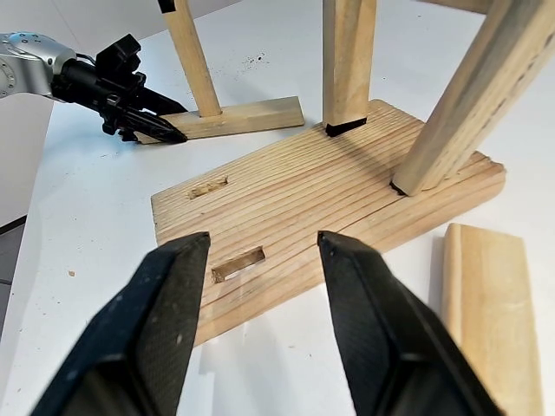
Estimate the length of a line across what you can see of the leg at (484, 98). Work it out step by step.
Actual size ≈ 3.1 cm
Edges: (451, 80), (506, 111)
Apparent size = sqrt((506 - 451)^2 + (111 - 80)^2) = 63 px
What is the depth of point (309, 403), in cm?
13.2
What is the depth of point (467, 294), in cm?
13.1
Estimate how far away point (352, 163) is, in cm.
20.0
